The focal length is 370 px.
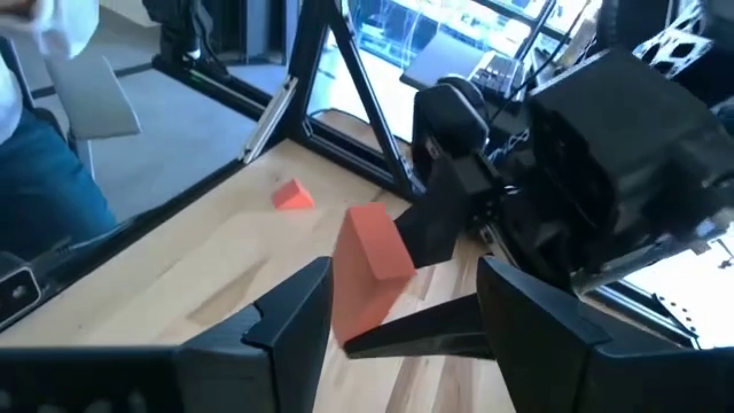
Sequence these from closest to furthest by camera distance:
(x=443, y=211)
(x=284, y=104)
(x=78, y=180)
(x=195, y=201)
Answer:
1. (x=443, y=211)
2. (x=195, y=201)
3. (x=284, y=104)
4. (x=78, y=180)

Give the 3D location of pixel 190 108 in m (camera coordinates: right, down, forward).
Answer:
(-1.020, -0.553, 2.056)

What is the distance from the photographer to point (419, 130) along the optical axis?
21.3 cm

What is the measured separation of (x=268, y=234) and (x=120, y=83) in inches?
83.50

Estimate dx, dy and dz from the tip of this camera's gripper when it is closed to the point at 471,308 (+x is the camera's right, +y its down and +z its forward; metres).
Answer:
(0.027, 0.020, 0.035)

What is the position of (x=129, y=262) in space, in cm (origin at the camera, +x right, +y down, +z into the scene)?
(-25.4, 5.6, 38.1)

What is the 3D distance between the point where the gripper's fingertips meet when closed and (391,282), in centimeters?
1.2

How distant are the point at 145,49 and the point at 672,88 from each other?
292.7 centimetres

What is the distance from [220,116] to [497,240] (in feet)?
7.211

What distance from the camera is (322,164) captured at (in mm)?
627

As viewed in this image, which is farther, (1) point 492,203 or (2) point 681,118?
(1) point 492,203

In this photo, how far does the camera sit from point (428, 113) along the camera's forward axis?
19.3 centimetres

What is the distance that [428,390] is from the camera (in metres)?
0.388

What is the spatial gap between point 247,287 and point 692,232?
0.382 meters

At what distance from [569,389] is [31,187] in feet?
2.639

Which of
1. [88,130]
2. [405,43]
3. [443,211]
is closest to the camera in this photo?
[443,211]

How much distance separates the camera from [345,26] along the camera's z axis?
510mm

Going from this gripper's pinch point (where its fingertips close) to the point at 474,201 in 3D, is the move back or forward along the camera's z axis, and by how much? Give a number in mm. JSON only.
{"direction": "forward", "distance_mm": 63}

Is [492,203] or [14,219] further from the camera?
[14,219]

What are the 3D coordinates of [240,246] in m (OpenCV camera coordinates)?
(-0.160, 0.046, 0.444)

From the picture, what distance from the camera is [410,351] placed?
6.02 inches

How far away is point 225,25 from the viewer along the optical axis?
240.9 centimetres

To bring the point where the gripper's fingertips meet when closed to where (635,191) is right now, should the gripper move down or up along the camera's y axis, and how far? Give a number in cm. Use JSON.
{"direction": "up", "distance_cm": 2.4}

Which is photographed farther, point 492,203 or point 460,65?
point 460,65

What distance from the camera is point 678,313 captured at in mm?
610

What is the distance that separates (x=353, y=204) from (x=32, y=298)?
379 mm

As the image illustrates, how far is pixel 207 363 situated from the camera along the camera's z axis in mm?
40
